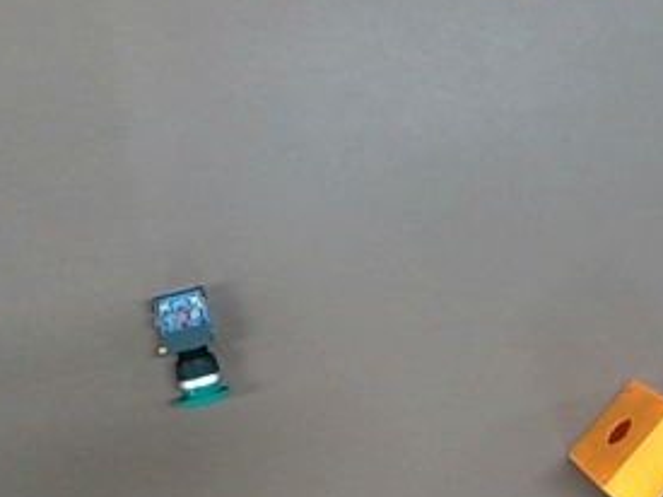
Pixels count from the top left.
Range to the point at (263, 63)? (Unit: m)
0.635
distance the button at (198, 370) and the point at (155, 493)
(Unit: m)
0.104
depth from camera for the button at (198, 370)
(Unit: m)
0.625
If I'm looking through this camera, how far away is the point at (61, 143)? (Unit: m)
0.634
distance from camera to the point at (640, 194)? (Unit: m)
0.656
